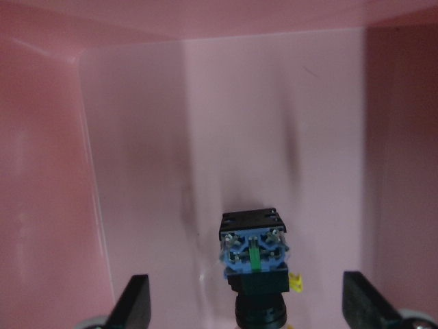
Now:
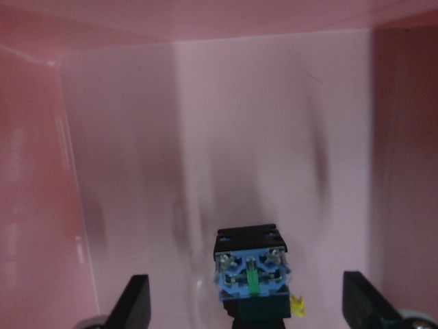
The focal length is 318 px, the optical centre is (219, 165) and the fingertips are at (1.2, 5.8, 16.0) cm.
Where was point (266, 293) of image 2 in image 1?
[267, 269]
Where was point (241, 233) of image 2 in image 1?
[244, 216]
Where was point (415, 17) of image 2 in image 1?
[406, 16]
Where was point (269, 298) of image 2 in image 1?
[270, 274]
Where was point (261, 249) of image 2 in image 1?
[262, 229]
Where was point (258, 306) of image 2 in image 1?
[259, 281]
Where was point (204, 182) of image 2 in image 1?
[210, 171]
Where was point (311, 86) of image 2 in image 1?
[308, 82]
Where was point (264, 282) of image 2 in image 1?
[265, 259]
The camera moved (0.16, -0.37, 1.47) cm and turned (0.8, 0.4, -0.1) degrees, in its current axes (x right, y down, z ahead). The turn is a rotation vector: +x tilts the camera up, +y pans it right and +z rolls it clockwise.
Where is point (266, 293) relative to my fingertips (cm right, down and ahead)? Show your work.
Match in image 1: (267, 269)
Lens distortion: small
With the camera's turn undone = (267, 269) rotated by (-0.8, -0.4, 0.1) degrees = (265, 274)
Parallax in y = 274 - 293 = -19 px
Pixels from centre = 274 - 165 = 109 px
Depth = (focal length * move down - pixels from centre * move ahead) / parallax = (318 * (-0.37) - 109 * 1.47) / (-19) = (-117.66 - 160.23) / (-19) = -277.89 / (-19) = 14.6 cm
Right of the camera = (x - centre x) * depth / focal length = (266 - 219) * 14.6 / 318 = 2.2 cm
Down from the camera = (y - centre y) * depth / focal length = (293 - 165) * 14.6 / 318 = 5.9 cm
Offset = (right, down, depth) - fingertips = (2.2, 5.9, 14.6) - (1.2, 5.8, 16.0) = (1.0, 0.1, -1.4) cm
Would the fingertips close on that exact spot? yes
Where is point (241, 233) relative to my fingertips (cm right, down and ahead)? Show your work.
Match in image 1: (244, 216)
Lens distortion: small
With the camera's turn undone = (244, 216) rotated by (-0.8, -0.4, 0.1) degrees = (242, 221)
Parallax in y = 221 - 233 = -12 px
Pixels from centre = 221 - 165 = 56 px
Depth = (focal length * move down - pixels from centre * move ahead) / parallax = (318 * (-0.37) - 56 * 1.47) / (-12) = (-117.66 - 82.32) / (-12) = -199.98 / (-12) = 16.7 cm
Right of the camera = (x - centre x) * depth / focal length = (241 - 219) * 16.7 / 318 = 1.2 cm
Down from the camera = (y - centre y) * depth / focal length = (233 - 165) * 16.7 / 318 = 3.6 cm
Offset = (right, down, depth) - fingertips = (1.2, 3.6, 16.7) - (1.2, 5.8, 16.0) = (0.0, -2.2, 0.7) cm
Would the fingertips close on that exact spot? no
